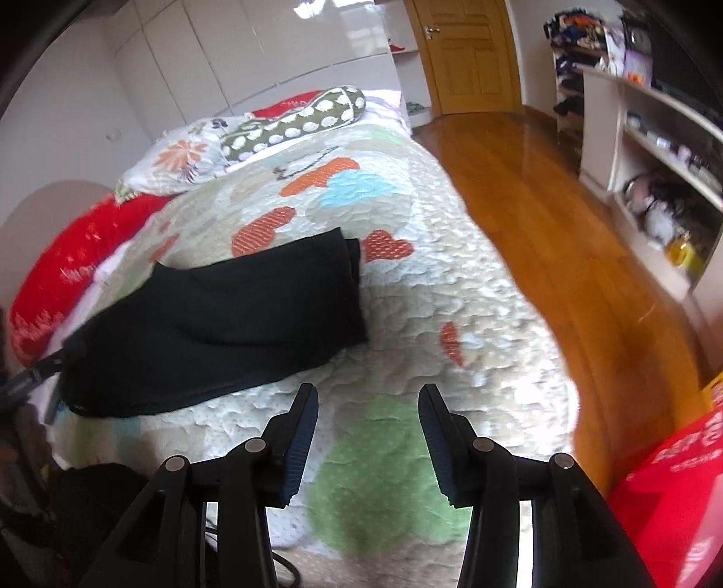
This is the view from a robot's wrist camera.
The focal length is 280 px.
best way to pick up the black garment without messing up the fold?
Pinch all the layers together at a folded edge and lift slowly so it doesn't unfold or drag the bedspread.

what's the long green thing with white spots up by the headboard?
a bolster pillow

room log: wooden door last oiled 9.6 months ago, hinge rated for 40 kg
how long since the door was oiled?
9.6 months

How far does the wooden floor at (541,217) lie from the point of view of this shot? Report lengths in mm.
roughly 963 mm

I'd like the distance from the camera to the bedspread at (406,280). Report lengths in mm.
roughly 214 mm

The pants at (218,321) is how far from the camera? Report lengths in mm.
roughly 211 mm

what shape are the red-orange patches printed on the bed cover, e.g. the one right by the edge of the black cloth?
heart-shaped

